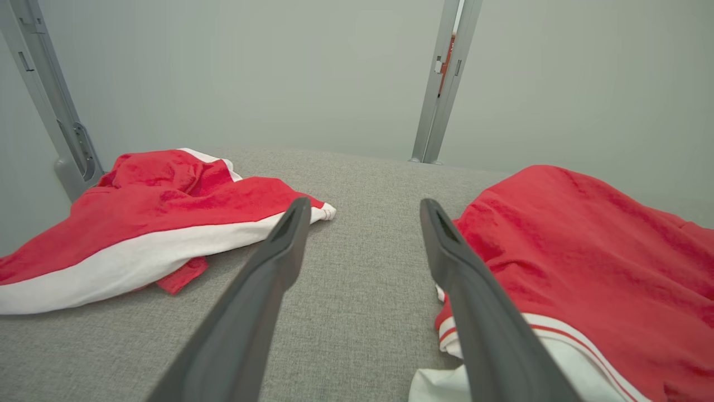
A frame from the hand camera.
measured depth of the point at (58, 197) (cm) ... 56
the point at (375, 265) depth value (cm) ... 24
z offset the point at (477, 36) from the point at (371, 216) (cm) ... 30
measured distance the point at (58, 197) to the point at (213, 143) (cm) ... 36
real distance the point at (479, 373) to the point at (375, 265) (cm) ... 18
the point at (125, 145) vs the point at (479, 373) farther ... point at (125, 145)
